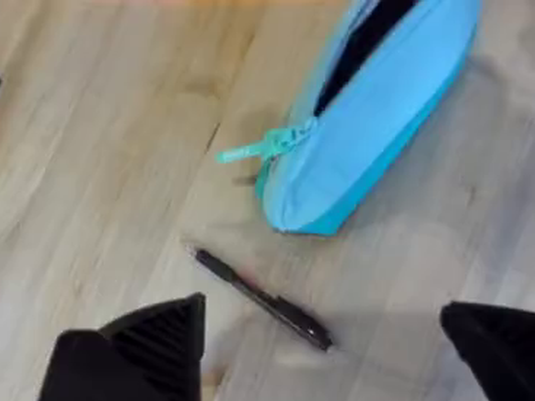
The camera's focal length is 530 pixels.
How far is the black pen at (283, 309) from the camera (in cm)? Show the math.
Actual span ~ 13.1 cm
Edge pixels: (197, 246), (332, 345)
Span in pixels = sqrt((332 - 197)**2 + (345 - 246)**2) = 167 px
Distance from the camera = focal length * actual span / span in pixels = 530 * 13.1 / 167 = 41.6 cm
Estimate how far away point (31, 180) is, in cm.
48.9
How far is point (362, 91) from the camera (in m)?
0.340
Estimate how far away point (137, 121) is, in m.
0.475
